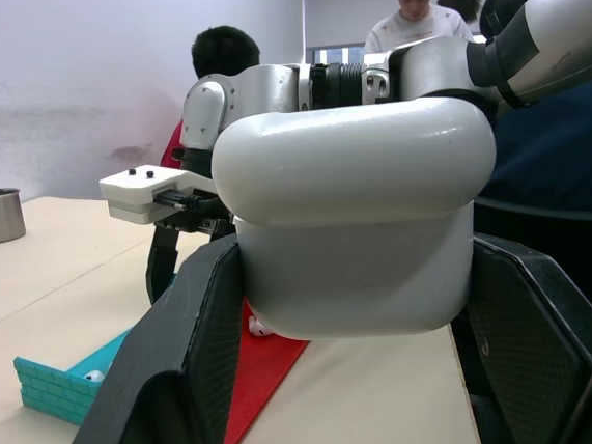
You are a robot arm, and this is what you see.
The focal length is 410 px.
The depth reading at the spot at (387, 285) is 3.3 inches.
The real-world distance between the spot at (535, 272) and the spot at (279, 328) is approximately 2.1 inches.
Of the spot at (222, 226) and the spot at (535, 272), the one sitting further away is the spot at (222, 226).
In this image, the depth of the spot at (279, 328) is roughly 3.7 inches.
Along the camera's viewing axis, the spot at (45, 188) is 37.3 inches out.
